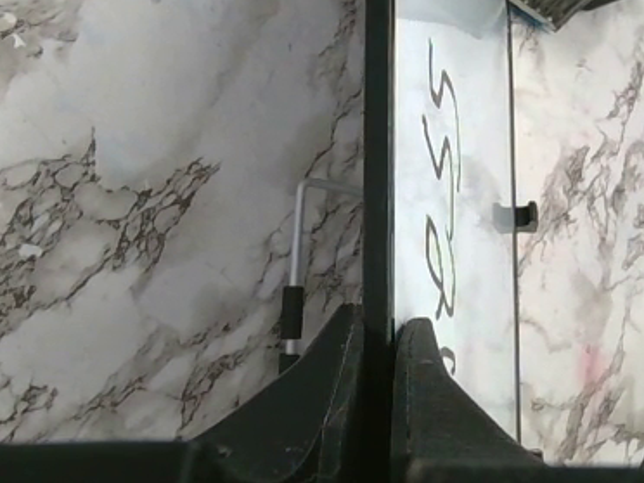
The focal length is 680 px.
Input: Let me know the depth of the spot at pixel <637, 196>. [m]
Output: Depth: 0.535 m.
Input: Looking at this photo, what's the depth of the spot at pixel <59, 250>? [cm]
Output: That's 29.3 cm.
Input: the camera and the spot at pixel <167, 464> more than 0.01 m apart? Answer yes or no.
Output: Yes
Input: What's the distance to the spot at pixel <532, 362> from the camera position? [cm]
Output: It's about 44.0 cm away.
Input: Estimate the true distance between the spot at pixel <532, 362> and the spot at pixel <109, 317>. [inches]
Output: Best guess: 10.8 in.
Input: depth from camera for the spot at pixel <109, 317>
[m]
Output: Approximately 0.299 m.
